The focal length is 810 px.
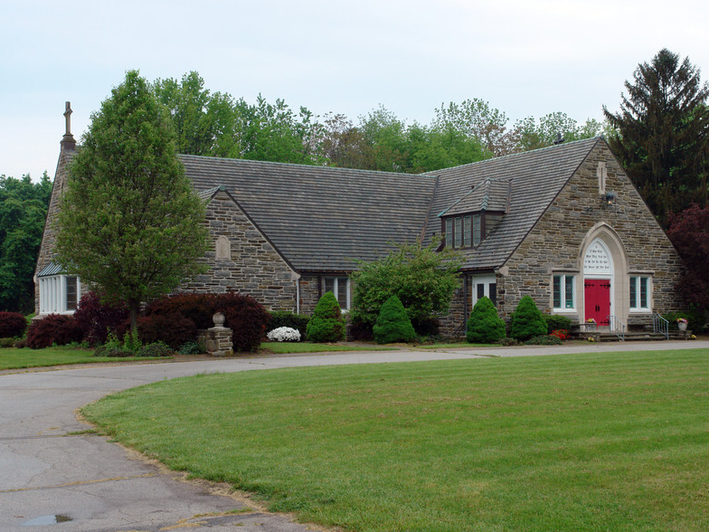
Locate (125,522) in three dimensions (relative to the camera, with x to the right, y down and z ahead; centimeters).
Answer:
(-197, 221, 699)

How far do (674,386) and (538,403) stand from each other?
318cm

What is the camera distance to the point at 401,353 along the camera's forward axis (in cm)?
2607

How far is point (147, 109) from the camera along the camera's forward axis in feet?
88.8

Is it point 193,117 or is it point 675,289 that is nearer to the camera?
point 675,289

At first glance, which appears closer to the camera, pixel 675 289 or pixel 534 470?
pixel 534 470

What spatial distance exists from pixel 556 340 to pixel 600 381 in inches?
651

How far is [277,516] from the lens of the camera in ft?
23.4

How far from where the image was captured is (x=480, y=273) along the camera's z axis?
34.5m

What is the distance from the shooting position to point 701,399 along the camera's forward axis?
12.4 m

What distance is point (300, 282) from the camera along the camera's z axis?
33.9 metres

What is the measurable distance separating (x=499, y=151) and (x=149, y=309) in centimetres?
5026

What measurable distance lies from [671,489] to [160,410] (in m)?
8.37

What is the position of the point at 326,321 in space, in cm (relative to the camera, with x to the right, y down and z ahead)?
(-107, 210, 3055)

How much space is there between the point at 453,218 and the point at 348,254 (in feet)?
17.0

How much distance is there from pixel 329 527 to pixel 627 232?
32579 millimetres

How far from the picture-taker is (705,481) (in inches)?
289

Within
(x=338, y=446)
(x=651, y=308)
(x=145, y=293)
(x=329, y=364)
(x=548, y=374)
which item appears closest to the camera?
(x=338, y=446)

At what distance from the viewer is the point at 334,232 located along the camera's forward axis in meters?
37.0

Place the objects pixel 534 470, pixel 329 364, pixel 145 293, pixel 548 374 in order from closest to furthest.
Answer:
pixel 534 470 → pixel 548 374 → pixel 329 364 → pixel 145 293

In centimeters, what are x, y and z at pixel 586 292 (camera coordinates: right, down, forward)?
(1017, 117, 3530)

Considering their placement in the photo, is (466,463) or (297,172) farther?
(297,172)

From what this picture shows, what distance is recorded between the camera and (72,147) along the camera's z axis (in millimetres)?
37662
